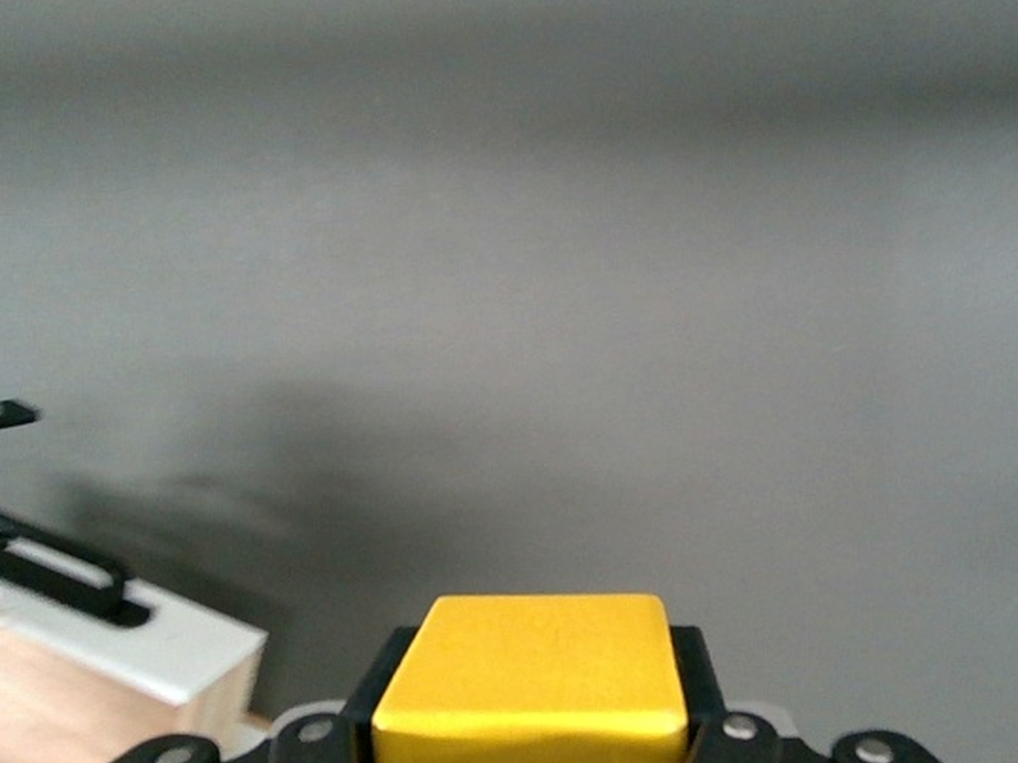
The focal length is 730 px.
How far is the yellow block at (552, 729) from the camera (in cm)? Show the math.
Actual span ≈ 4.7 cm
Opposite edges: (373, 729), (688, 729)
Span in the image = 688 − 373 = 315 px
Depth = focal length × actual span ÷ span in the image = 730 × 4.7 ÷ 315 = 10.9 cm
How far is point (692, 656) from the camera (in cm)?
14.2
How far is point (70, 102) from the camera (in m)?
0.549
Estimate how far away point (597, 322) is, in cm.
51.2
